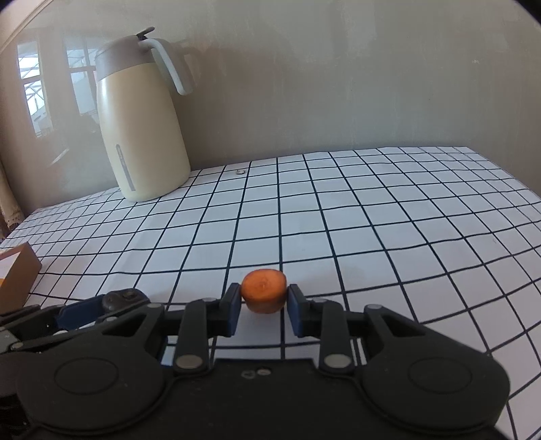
the small orange fruit located at column 264, row 294 z distance from camera - 13.0 cm
estimated depth of the surface at column 213, row 221 - 28.7 cm
nearer item, the surface at column 208, row 23 vs the dark fruit located at column 117, row 300 - The dark fruit located at column 117, row 300
